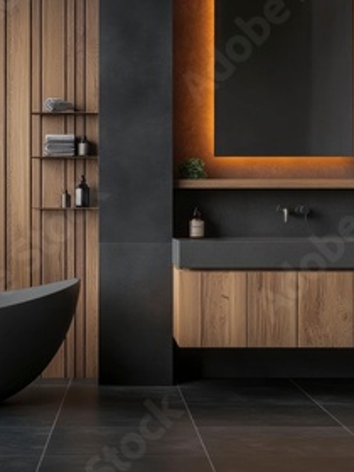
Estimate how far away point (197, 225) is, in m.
7.01
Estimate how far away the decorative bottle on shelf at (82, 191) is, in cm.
708.2
